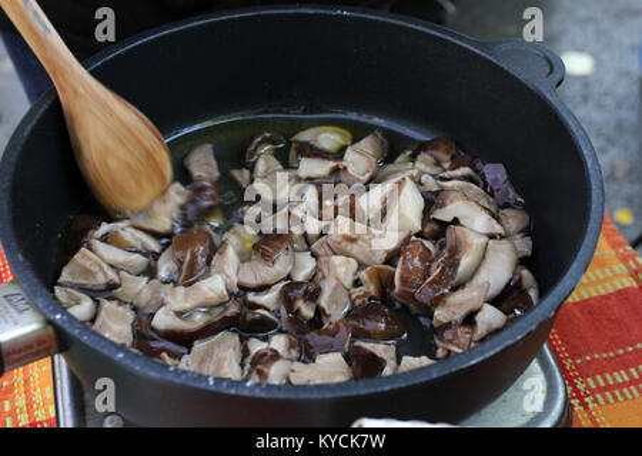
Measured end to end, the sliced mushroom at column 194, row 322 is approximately 43 mm.
